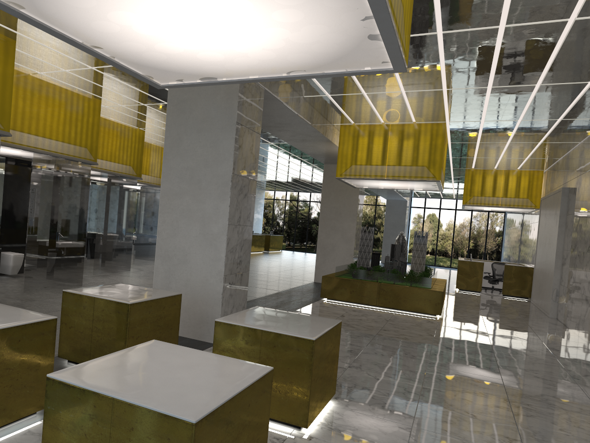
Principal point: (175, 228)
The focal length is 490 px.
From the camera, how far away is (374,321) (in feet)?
44.6

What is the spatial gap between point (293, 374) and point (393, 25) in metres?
3.85

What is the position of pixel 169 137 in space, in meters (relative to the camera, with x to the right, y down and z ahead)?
(-0.12, -1.91, 10.31)

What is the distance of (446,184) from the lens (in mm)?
31393

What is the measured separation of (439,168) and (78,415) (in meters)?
14.5

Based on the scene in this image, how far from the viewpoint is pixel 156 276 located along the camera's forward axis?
10.4m

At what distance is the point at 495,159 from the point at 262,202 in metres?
29.7

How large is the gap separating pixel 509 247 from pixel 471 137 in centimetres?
2313

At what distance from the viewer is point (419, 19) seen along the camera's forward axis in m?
7.87

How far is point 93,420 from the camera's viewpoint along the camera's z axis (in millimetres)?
3505

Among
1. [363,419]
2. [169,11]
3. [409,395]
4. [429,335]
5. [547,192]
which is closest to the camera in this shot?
[169,11]

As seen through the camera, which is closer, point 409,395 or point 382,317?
point 409,395

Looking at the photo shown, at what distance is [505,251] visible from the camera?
37288 millimetres

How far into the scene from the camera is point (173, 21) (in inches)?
172

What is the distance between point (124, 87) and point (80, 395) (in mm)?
11380

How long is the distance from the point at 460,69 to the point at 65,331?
9.27 meters

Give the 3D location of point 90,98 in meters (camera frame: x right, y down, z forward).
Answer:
(-2.59, -4.01, 15.10)

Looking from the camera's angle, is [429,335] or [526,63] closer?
[526,63]

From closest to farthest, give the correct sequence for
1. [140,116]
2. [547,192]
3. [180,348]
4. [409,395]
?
[180,348] < [409,395] < [140,116] < [547,192]

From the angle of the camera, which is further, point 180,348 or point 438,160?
point 438,160

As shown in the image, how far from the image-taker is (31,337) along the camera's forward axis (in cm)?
540

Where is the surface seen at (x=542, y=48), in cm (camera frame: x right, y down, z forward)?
(643, -316, 860)

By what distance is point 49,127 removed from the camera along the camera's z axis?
13.7 m
